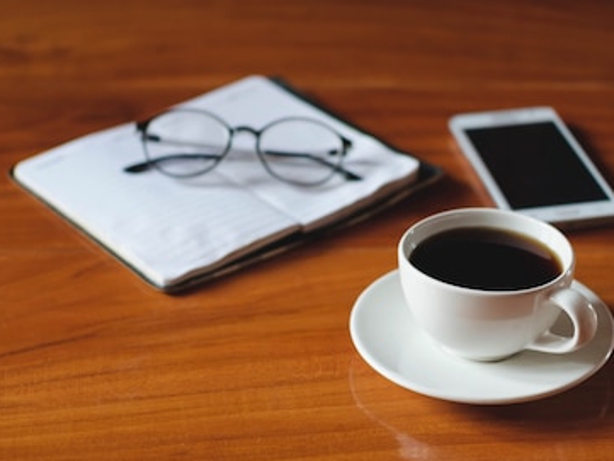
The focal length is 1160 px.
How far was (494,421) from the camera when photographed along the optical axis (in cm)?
65

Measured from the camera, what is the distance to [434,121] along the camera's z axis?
100cm

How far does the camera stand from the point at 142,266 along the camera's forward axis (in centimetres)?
79

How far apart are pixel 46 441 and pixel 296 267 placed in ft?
0.74

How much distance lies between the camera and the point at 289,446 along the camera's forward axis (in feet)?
2.10

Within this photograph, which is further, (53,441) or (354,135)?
(354,135)

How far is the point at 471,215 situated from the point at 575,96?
352 mm

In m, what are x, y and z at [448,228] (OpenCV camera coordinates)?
(0.09, 0.00, 0.73)

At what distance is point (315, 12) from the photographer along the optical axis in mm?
1204

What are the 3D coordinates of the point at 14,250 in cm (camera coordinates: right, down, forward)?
(-21, 1, 83)

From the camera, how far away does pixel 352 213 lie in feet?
2.82

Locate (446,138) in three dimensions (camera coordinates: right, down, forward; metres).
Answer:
(0.12, -0.08, 0.97)

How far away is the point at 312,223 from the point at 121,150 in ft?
0.64

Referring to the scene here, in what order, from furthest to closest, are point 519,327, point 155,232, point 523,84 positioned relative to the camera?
1. point 523,84
2. point 155,232
3. point 519,327

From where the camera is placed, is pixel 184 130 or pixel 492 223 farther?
pixel 184 130

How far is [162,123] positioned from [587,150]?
0.36 meters

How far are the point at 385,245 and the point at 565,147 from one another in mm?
202

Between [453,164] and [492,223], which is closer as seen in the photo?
[492,223]

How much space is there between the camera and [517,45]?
1.13m

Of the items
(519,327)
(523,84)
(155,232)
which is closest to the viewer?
(519,327)

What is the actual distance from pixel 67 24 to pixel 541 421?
732 mm

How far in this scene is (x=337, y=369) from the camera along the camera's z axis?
701mm

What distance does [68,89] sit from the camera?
106 centimetres
